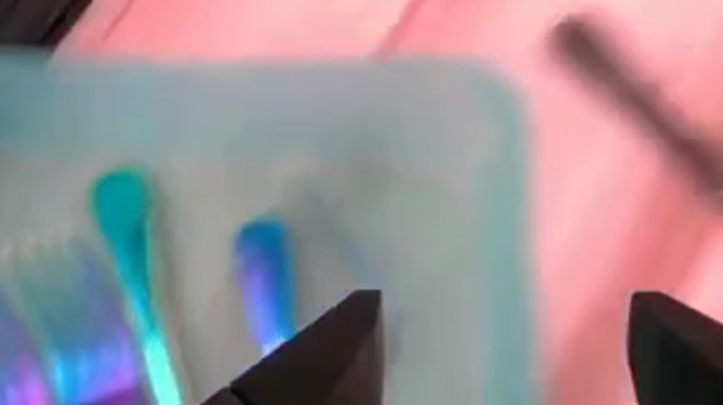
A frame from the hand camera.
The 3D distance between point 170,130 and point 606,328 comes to 15.9cm.
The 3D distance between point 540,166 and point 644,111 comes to 4.2cm.
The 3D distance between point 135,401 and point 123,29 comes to 12.7cm.
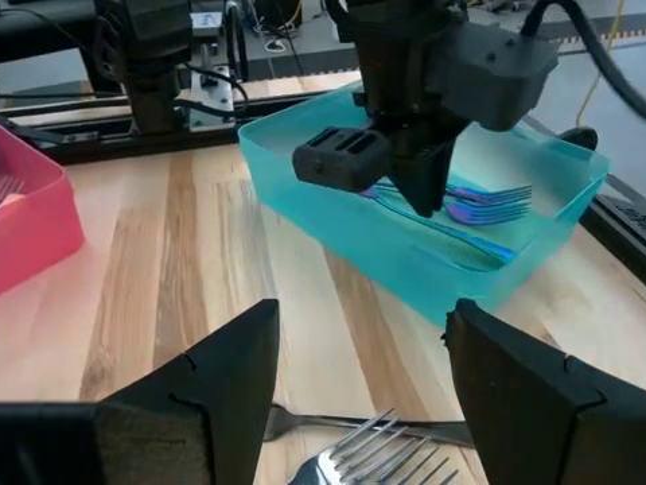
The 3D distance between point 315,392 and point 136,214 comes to 25.1cm.
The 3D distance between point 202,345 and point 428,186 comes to 25.7cm.
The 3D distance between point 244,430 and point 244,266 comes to 27.9cm.
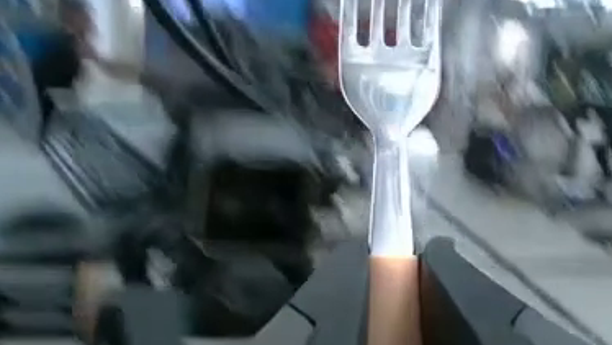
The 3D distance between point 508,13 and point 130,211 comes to 444.0cm.
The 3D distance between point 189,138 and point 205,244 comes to 5.5cm.
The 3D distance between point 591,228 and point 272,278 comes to 470.7cm.
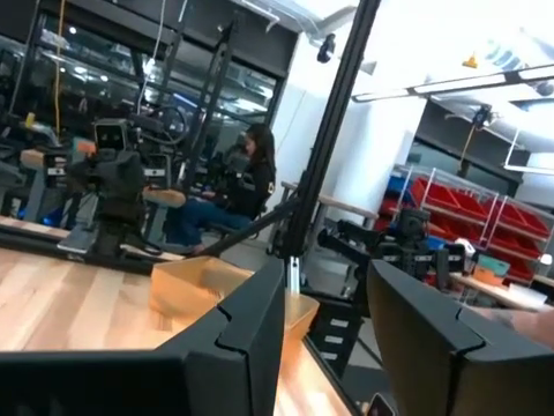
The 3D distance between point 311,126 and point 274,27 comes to 134.6cm.
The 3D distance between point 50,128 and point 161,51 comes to 150.5cm.
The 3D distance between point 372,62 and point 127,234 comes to 409.8cm.
